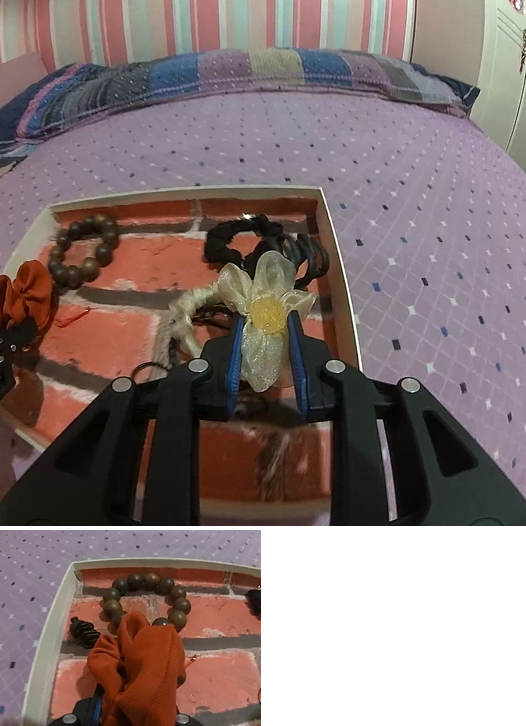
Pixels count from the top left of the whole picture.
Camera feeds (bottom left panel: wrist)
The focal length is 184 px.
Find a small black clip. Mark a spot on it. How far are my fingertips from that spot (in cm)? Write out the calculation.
Where the fingertips would meet: pixel (123, 684), depth ≈ 13.1 cm
Small black clip: pixel (84, 631), depth ≈ 16.4 cm
Forward = object depth - fingertip depth = 16.4 - 13.1 = 3.3 cm
Right of the fingertips ≈ -3.6 cm
Down from the fingertips ≈ -3.9 cm
Total distance = √(forward² + right² + down²) = √(3.3² + (-3.6)² + (-3.9)²) = 6.2 cm
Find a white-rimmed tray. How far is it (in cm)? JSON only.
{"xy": [52, 631], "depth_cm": 16.1}
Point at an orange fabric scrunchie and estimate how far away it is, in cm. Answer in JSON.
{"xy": [142, 673], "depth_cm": 7.2}
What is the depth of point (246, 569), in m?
0.20
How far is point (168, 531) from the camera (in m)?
0.34
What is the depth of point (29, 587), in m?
0.25
